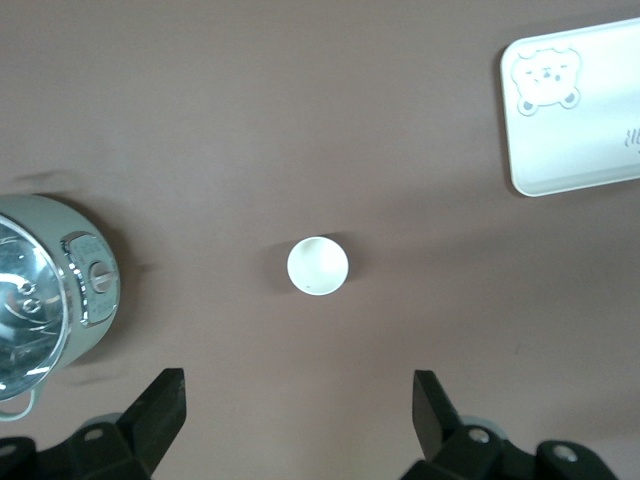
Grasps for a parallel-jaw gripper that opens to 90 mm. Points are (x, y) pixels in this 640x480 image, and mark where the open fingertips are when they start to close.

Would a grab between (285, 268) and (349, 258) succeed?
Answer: Yes

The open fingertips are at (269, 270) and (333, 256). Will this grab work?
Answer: No

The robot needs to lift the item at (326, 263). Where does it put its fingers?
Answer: [[284, 264], [349, 258]]

